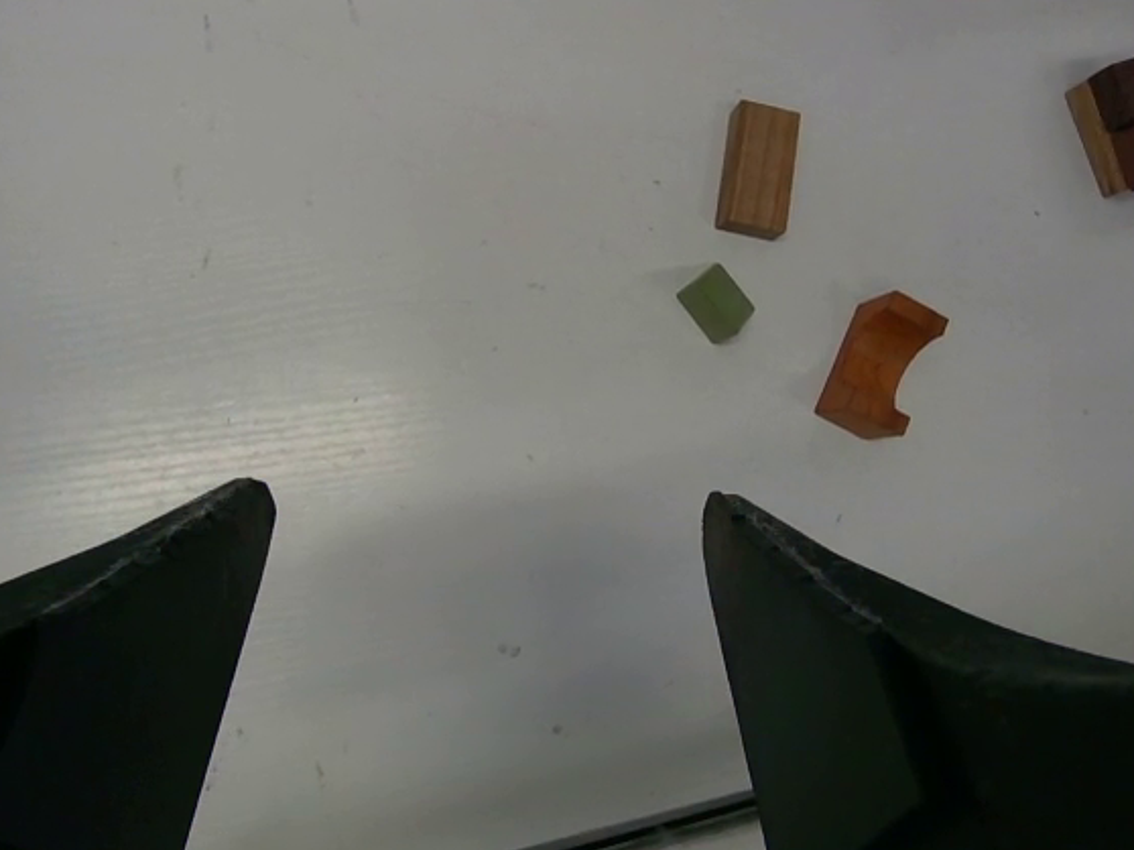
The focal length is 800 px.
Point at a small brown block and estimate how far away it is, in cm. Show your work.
Location: (754, 173)
Opposite edges: (750, 234), (767, 107)
Size in pixels = √((767 - 750)² + (234 - 107)²) = 128 px
Real size ≈ 6.1 cm
Depth = focal length × real size / size in pixels = 800 × 6.1 / 128 = 38.1 cm
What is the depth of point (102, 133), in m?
0.337
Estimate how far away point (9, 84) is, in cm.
33.3
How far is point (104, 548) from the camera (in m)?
0.109
